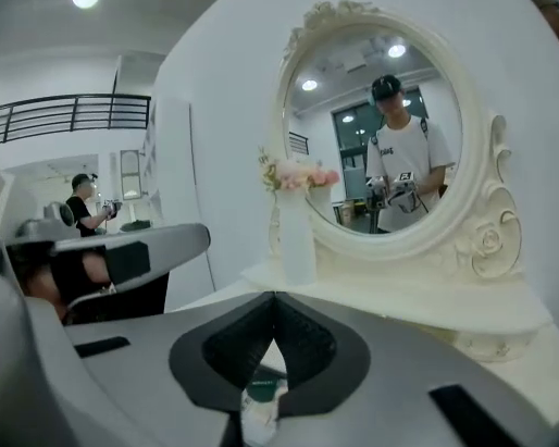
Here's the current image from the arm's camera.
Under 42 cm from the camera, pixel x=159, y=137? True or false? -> false
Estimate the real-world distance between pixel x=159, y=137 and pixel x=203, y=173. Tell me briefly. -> Looks like 40.5 cm.
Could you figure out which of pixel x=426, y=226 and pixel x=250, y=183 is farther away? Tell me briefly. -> Pixel x=250, y=183, by depth.
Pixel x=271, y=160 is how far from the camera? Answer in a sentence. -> Pixel x=271, y=160 sits about 35.5 cm away.
